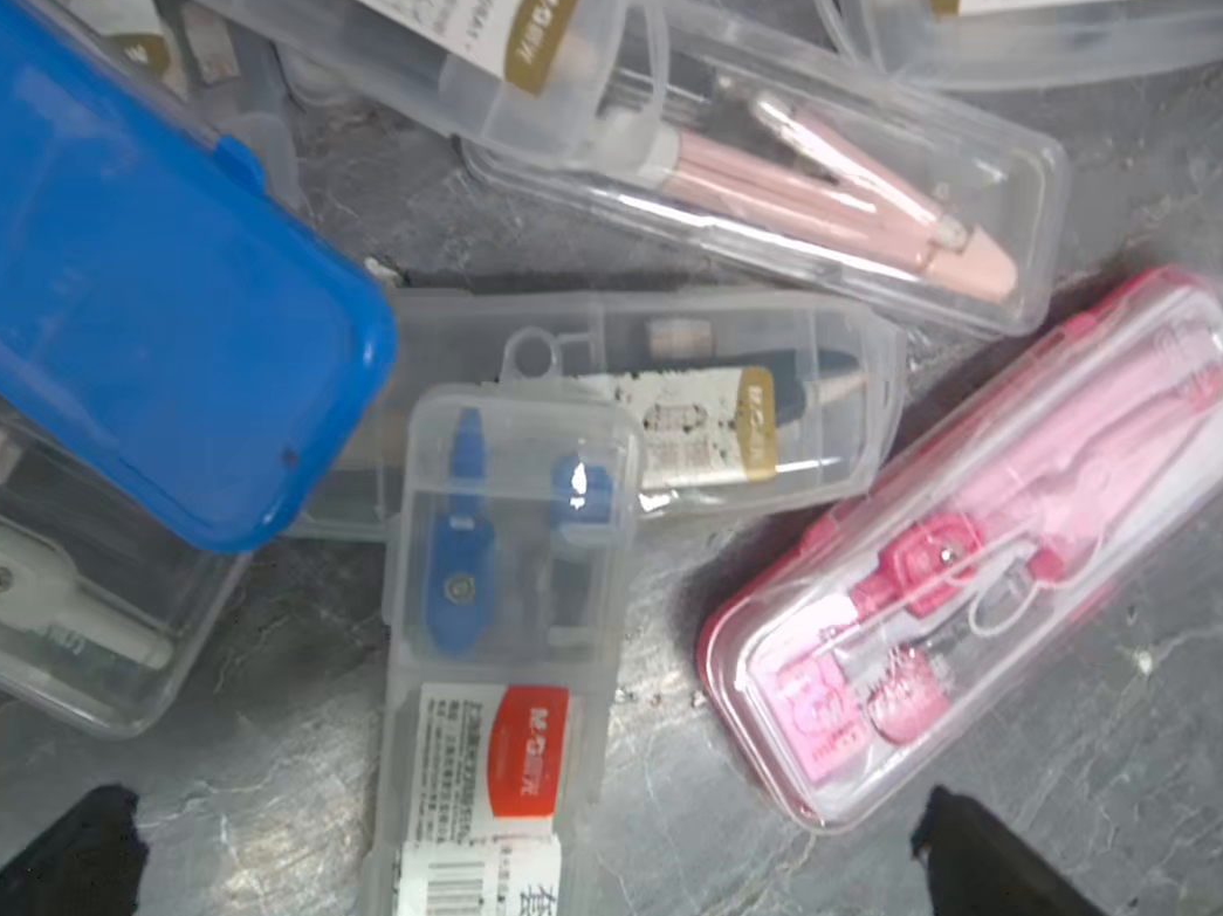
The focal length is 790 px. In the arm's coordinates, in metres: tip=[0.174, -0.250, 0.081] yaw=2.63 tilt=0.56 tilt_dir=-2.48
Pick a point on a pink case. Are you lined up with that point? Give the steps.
Pink case: pixel (994, 541)
Going straight down, the gripper lands at: (475, 704)
Gap right in the picture ≈ 0.117 m
Gap up in the picture ≈ 0.020 m
Picture right, in the arm's axes = (cos(yaw), sin(yaw)) = (cos(2.63), sin(2.63)) = (-0.872, 0.490)
Picture up, in the arm's axes = (-sin(yaw), cos(yaw)) = (-0.490, -0.872)
Move = gap right · picture right + gap up · picture up = 0.117 · (-0.872, 0.490) + 0.020 · (-0.490, -0.872) = (-0.112, 0.040) m
Goal = tip + move = (0.174, -0.250) + (-0.112, 0.040) = (0.062, -0.210) m
Length of the move = √((-0.112)² + 0.040²) = 0.119 m
Lined up (within 0.02 m)? 0.119 ≥ 0.02, so no
